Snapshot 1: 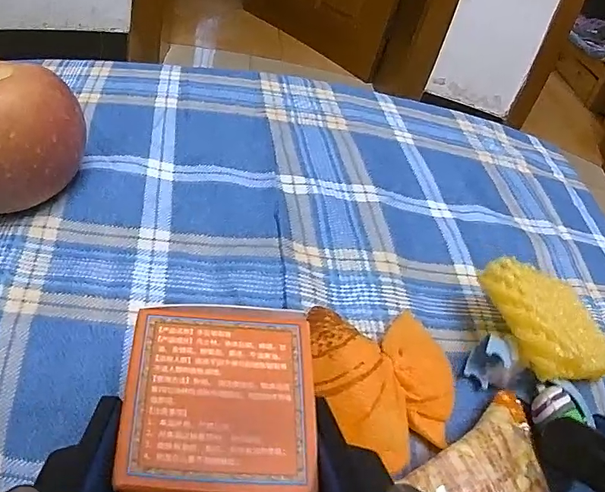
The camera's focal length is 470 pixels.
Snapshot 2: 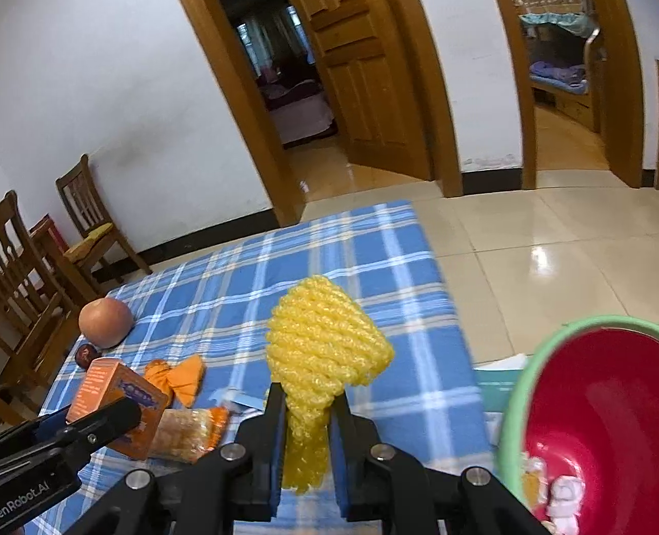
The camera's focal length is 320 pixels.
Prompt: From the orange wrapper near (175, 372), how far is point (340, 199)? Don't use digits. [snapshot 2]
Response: Sixty-six inches

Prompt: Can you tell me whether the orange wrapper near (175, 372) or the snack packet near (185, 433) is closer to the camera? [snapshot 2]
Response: The snack packet

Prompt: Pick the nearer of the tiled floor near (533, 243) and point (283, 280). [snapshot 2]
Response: Point (283, 280)

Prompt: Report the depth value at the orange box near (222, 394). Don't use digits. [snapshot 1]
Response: Four inches

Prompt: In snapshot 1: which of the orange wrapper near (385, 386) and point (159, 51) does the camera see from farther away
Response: Point (159, 51)

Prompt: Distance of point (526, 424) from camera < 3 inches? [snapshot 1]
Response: Nope

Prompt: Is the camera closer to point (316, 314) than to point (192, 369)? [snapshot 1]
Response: Nope

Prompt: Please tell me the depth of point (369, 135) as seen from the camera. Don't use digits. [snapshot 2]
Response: Seventy-six inches

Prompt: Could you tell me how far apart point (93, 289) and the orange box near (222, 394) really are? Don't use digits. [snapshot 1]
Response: Four inches

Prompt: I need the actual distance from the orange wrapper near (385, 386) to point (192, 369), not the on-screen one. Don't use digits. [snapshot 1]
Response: Three inches

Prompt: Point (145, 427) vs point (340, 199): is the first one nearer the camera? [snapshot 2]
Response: Yep

